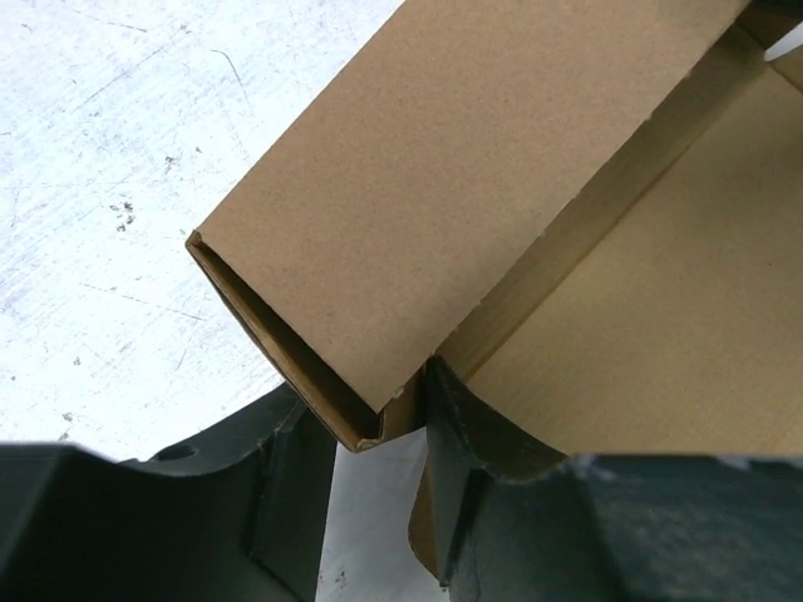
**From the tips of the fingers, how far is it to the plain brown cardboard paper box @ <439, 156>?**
83 mm.

